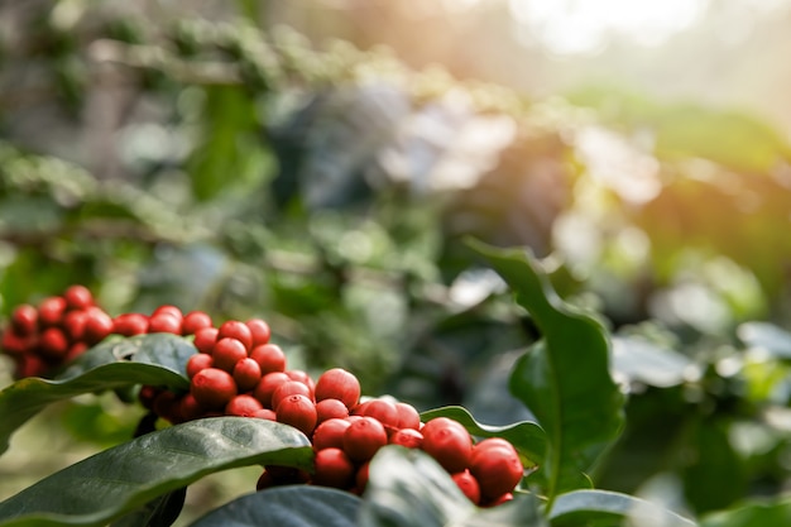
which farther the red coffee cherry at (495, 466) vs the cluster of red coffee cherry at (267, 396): cluster of red coffee cherry
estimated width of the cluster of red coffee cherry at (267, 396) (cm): 3.8
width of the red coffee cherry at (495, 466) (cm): 1.3
